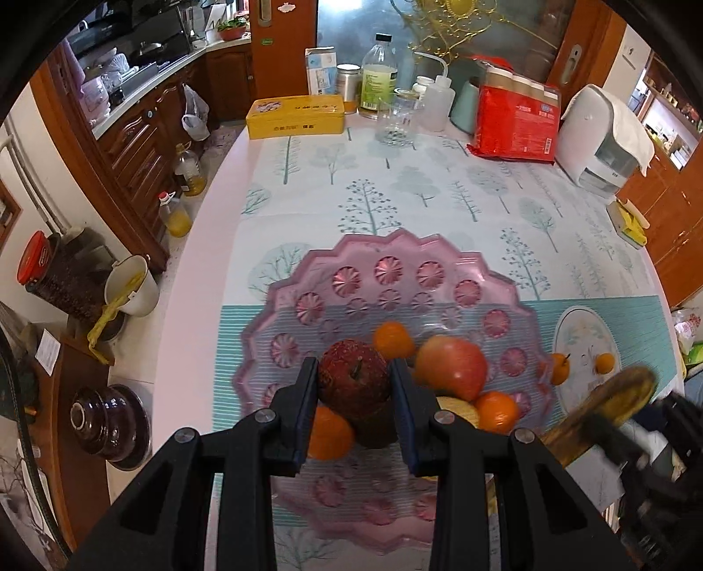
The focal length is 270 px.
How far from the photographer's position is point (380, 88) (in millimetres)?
408

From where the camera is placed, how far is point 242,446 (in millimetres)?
63

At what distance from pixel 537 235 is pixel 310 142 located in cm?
42.6

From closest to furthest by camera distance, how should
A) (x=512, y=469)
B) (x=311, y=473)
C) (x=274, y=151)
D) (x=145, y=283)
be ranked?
(x=512, y=469)
(x=311, y=473)
(x=274, y=151)
(x=145, y=283)

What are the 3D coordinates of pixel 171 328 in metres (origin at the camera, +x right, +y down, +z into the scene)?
(-0.202, 0.035, 0.257)

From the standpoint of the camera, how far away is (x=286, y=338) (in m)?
0.22

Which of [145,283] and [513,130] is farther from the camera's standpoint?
[145,283]

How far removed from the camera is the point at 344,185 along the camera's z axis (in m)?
0.37

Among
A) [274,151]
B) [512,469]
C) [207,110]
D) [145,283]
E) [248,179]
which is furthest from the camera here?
[207,110]

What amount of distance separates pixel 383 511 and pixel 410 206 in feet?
1.19

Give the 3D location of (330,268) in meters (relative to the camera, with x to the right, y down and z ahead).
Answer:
(-0.017, -0.026, 0.240)

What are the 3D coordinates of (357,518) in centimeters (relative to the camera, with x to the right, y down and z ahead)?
(0.5, 16.4, 15.2)

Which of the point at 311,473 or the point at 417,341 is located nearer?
the point at 311,473

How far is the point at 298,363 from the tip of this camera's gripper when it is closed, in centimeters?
10.4

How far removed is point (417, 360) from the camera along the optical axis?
0.729 ft

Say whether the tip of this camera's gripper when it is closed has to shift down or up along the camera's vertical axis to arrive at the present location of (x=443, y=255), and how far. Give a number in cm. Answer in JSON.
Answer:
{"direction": "up", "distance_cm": 7.6}

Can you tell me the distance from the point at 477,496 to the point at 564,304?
0.40 meters

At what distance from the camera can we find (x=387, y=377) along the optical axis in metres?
0.11

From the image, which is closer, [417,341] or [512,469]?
[512,469]

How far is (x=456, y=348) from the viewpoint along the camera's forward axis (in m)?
0.21

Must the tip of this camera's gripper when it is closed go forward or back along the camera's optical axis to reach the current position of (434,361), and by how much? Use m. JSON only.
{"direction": "forward", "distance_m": 0.075}

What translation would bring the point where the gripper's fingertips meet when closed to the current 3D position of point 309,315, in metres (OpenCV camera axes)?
(-0.035, -0.019, 0.105)

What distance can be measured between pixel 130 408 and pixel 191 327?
34.01 inches

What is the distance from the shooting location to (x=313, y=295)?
0.24 m

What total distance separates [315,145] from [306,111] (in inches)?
2.83

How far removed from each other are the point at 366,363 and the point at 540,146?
660 millimetres

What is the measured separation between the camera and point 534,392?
198 millimetres
